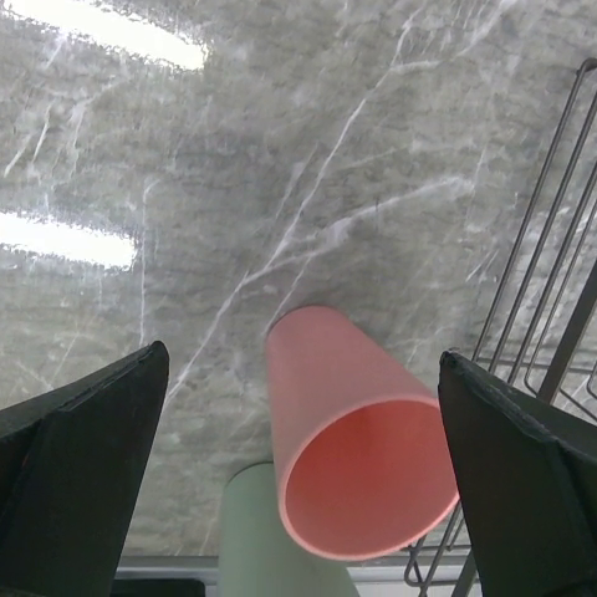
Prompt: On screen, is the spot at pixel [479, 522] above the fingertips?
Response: No

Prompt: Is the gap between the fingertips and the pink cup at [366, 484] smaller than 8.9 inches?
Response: Yes

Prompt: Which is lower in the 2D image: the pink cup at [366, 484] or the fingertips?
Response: The pink cup at [366, 484]

